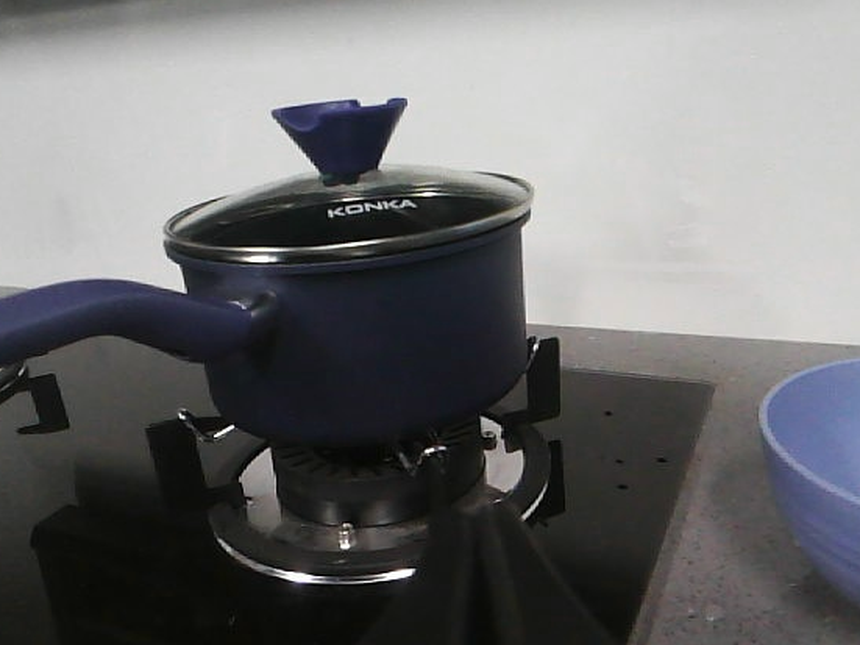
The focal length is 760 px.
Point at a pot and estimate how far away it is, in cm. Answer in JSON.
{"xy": [348, 313], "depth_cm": 30.0}
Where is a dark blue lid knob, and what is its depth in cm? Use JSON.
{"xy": [342, 136], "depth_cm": 32.7}
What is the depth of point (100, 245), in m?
0.793
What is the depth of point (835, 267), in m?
0.556
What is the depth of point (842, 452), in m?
0.349
